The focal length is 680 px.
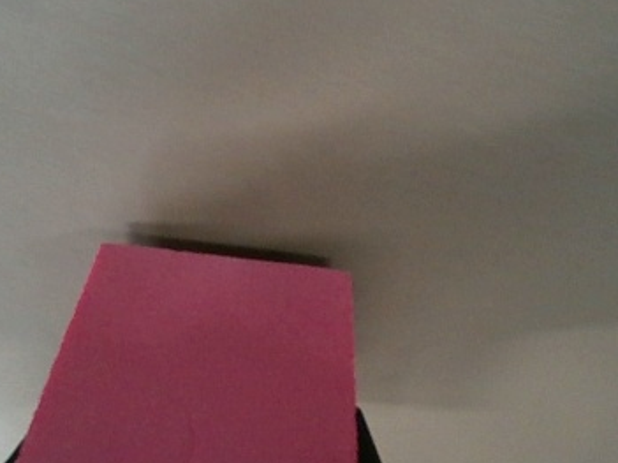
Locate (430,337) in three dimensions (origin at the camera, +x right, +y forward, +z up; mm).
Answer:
(32, 186, -28)

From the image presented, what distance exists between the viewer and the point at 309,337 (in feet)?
0.468

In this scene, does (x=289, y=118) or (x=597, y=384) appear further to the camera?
(x=597, y=384)

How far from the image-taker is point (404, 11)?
0.128 m

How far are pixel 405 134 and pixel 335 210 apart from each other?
0.025 meters

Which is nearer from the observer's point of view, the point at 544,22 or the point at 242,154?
the point at 544,22

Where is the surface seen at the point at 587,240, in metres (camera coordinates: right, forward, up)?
(0.063, 0.162, -0.002)

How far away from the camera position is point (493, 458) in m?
0.219

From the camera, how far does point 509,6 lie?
12.7cm

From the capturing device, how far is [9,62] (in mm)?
138

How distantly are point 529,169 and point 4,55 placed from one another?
114 millimetres

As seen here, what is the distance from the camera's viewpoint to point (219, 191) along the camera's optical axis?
0.517 ft

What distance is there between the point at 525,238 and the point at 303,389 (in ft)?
0.216

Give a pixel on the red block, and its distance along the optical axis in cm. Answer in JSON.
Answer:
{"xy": [206, 386], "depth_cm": 12.9}

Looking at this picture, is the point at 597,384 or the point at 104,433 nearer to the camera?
the point at 104,433

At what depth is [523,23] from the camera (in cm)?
12.9

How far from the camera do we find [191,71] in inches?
5.44

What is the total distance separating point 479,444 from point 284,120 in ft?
0.414
